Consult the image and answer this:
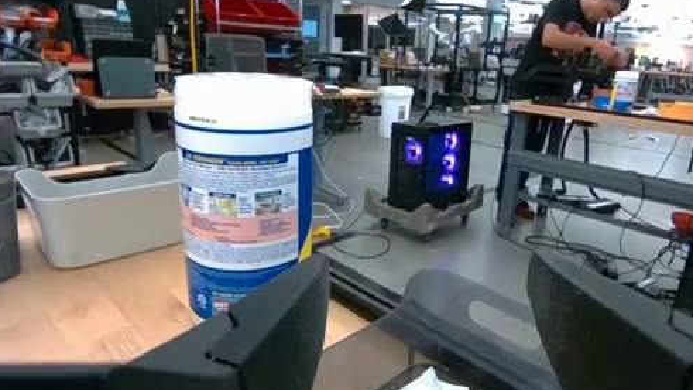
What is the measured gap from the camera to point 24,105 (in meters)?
2.355

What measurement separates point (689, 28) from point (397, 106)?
313.0 cm

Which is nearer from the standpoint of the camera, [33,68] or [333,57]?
[33,68]

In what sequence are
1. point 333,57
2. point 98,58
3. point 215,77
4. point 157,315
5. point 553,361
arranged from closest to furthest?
1. point 553,361
2. point 215,77
3. point 157,315
4. point 98,58
5. point 333,57

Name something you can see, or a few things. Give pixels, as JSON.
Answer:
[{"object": "person", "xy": [556, 38]}]

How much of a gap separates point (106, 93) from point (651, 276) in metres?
2.995

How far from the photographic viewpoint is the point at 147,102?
2627mm

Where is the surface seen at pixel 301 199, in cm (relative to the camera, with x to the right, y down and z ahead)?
(-3.7, 0.4, 38.5)

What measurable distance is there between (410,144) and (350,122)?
2.620m

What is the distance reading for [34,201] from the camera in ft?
1.580

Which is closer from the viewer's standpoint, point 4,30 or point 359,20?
point 4,30

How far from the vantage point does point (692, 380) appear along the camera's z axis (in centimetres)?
5.4

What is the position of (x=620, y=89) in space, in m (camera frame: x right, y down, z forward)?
(1.138, -0.438, 1.825)

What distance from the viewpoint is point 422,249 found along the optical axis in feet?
8.101

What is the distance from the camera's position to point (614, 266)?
227.2cm

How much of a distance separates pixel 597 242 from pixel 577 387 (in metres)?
2.858

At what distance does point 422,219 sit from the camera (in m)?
2.448

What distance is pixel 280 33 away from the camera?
3.926 m
